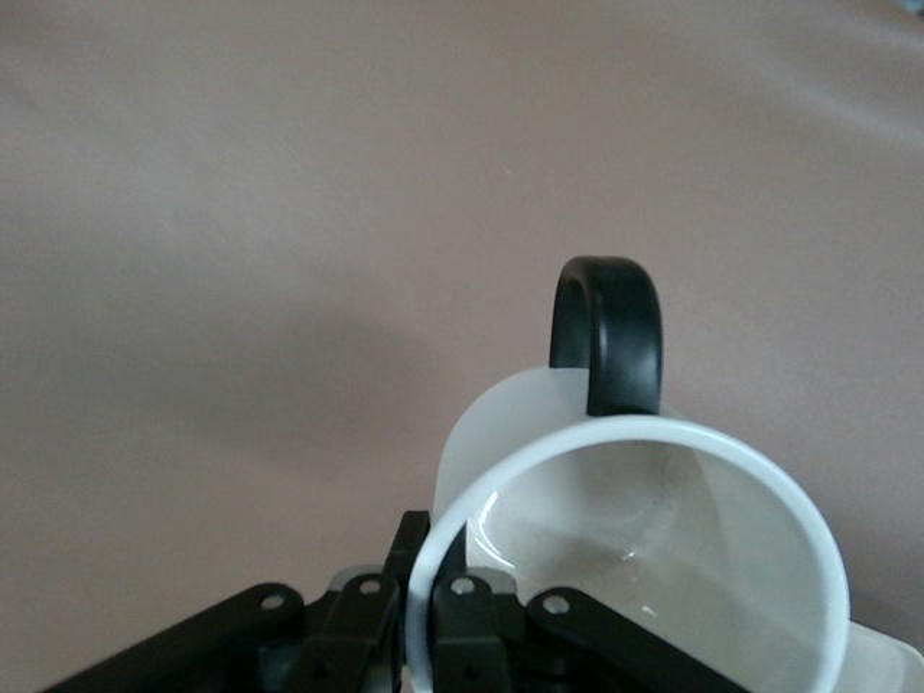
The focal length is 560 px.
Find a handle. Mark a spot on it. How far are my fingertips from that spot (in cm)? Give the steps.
Where the fingertips would meet: pixel (431, 564), depth ≈ 16.4 cm
Handle: pixel (608, 314), depth ≈ 12.3 cm
Forward = object depth - fingertip depth = 12.3 - 16.4 = -4.1 cm
Right of the fingertips ≈ 4.1 cm
Down from the fingertips ≈ -7.1 cm
Total distance = √(forward² + right² + down²) = √((-4.1)² + 4.1² + (-7.1)²) = 9.2 cm
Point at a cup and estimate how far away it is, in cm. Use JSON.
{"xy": [604, 497], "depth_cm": 19.2}
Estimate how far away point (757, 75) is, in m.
0.379
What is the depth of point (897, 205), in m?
0.388
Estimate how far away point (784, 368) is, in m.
0.391
